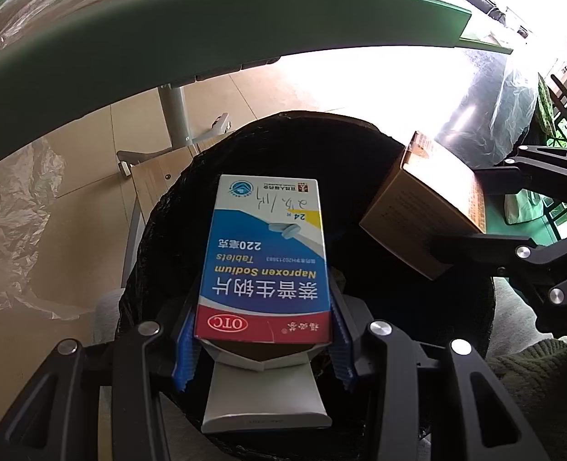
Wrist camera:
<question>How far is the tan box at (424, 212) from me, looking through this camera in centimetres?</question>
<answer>12.2 centimetres</answer>
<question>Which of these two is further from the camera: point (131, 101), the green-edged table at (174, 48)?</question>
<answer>Point (131, 101)</answer>
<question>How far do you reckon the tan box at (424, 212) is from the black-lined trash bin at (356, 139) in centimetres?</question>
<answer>10.4 centimetres</answer>
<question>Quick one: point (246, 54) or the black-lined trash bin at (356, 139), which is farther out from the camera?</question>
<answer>The black-lined trash bin at (356, 139)</answer>
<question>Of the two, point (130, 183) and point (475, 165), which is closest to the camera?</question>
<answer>Point (475, 165)</answer>
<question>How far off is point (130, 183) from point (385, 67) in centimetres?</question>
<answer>153.5 centimetres</answer>
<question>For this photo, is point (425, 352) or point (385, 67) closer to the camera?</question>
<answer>Point (425, 352)</answer>
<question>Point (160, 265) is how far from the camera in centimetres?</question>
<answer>14.7 centimetres</answer>
